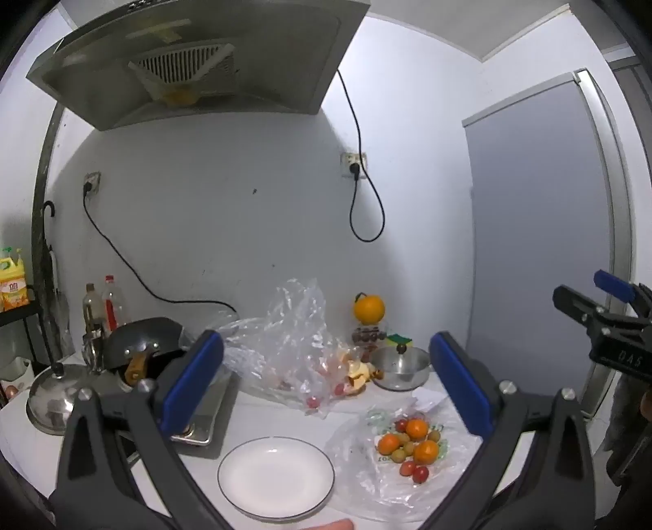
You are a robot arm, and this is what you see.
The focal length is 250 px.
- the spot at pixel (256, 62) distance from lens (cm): 49.7
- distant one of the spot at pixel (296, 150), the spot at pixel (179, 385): spot at pixel (296, 150)
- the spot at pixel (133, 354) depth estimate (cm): 40.7
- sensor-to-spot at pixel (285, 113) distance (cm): 74.5
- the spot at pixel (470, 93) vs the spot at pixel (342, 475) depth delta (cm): 63.7
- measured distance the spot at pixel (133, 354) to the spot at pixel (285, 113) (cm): 84.8
